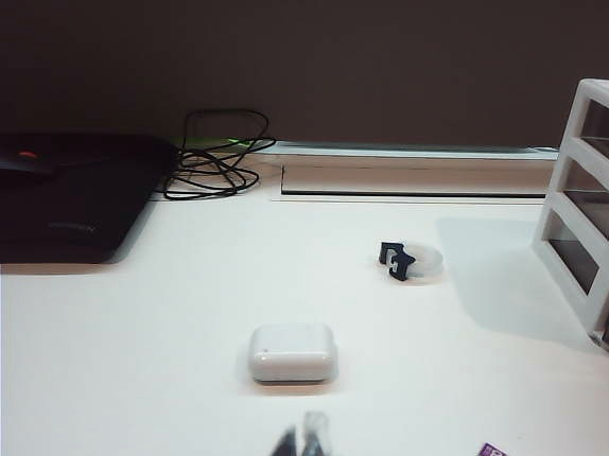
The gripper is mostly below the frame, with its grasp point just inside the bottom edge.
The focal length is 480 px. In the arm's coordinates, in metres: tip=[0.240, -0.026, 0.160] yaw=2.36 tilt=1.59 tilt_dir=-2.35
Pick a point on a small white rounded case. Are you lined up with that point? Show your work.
Small white rounded case: pixel (293, 352)
Spot straight below the gripper: below the picture
Error right in the picture ≈ -0.023 m
Error up in the picture ≈ 0.175 m
Picture right, in the arm's axes = (cos(yaw), sin(yaw)) = (cos(2.36), sin(2.36)) = (-0.710, 0.704)
Picture up, in the arm's axes = (-sin(yaw), cos(yaw)) = (-0.704, -0.710)
Move = error right · picture right + error up · picture up = -0.023 · (-0.710, 0.704) + 0.175 · (-0.704, -0.710) = (-0.107, -0.140) m
Target = tip + move = (0.240, -0.026) + (-0.107, -0.140) = (0.133, -0.166) m
Distance to move = √((-0.107)² + (-0.140)²) = 0.176 m
Lined up (within 0.02 m)? 0.176 ≥ 0.02, so no
